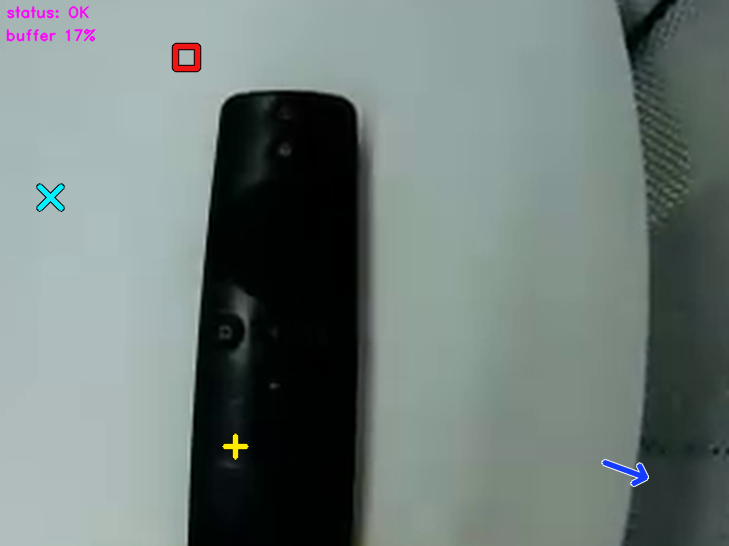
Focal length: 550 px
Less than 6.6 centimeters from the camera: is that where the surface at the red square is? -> No.
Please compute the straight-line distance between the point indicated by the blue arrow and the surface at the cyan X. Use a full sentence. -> The distance from the point indicated by the blue arrow to the surface at the cyan X is 19.6 centimeters.
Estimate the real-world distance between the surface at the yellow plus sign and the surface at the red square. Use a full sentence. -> The distance of the surface at the yellow plus sign from the surface at the red square is about 12.0 centimeters.
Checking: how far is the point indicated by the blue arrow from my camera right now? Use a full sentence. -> From where the picture was taken, the point indicated by the blue arrow is about 14.1 centimeters away.
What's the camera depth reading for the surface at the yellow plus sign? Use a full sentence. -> In this image, the depth of the surface at the yellow plus sign is roughly 10.6 centimeters.
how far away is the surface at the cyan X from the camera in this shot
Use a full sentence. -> From the lens, the surface at the cyan X is about 13.9 centimeters away.
